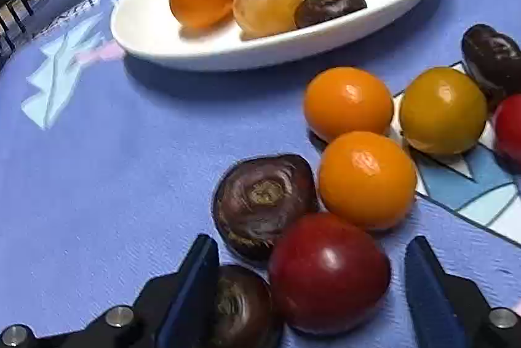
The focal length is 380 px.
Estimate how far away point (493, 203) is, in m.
0.137
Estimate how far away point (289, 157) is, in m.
0.149
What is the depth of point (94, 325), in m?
0.068
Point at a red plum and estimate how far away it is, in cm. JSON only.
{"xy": [328, 271], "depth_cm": 10.2}
